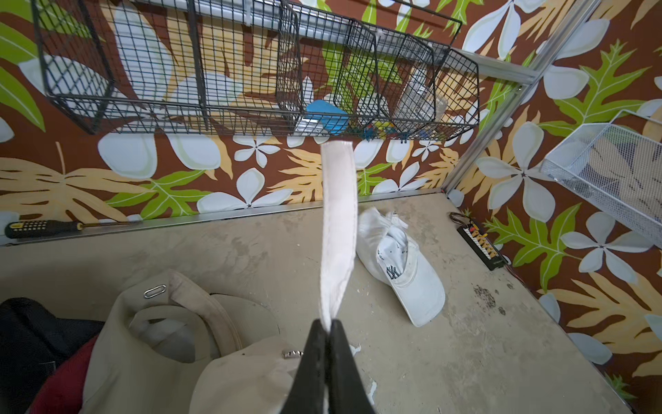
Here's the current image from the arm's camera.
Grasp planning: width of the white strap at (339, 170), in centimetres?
Just about 1.3 centimetres.
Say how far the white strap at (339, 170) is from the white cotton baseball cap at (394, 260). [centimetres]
Approximately 51.5 centimetres.
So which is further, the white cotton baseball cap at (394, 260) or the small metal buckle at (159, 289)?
the white cotton baseball cap
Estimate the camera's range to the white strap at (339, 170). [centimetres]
That's 10.4 centimetres.
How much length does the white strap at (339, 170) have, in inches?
close to 2.7 inches
